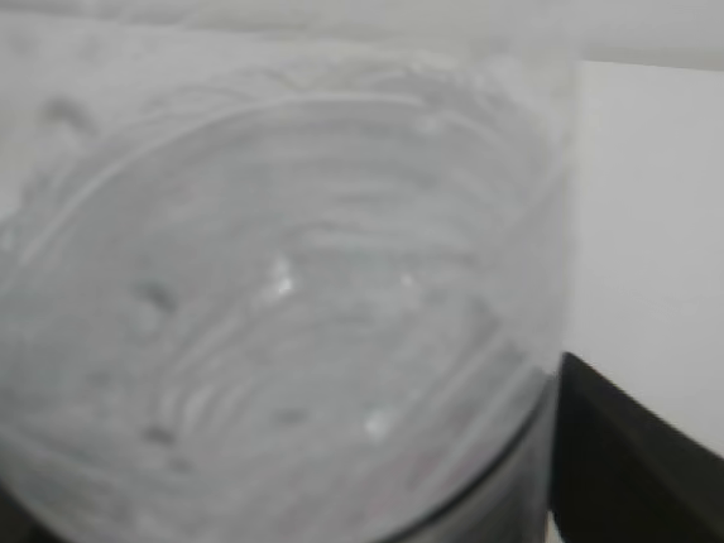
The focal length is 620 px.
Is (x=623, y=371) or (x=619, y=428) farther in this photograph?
(x=623, y=371)

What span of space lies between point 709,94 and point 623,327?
167 millimetres

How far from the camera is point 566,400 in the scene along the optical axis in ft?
0.32

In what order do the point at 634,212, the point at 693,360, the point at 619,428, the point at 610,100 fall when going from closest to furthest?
the point at 619,428 < the point at 693,360 < the point at 634,212 < the point at 610,100

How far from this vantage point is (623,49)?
1.144 feet

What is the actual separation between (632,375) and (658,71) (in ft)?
0.69

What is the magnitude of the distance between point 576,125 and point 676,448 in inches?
10.19

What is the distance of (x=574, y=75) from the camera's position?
0.35m

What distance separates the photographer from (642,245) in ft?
0.80

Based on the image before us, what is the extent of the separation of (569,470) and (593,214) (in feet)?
0.61

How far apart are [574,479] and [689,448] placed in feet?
0.07

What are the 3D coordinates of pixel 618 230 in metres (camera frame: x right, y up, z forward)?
(0.104, 0.017, 0.251)

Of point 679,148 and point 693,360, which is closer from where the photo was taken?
point 693,360

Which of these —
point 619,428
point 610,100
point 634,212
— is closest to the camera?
point 619,428

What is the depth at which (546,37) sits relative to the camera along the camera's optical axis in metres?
0.36

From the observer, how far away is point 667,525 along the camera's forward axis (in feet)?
0.24

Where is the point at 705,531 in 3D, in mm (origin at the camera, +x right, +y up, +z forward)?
(36, -27, 66)

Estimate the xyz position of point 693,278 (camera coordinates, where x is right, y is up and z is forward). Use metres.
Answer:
(0.120, -0.002, 0.227)

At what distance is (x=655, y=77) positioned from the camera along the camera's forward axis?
332 mm

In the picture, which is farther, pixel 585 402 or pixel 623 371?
pixel 623 371

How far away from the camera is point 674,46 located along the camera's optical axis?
335 mm

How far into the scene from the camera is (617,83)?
33.4cm

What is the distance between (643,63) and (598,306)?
0.20m
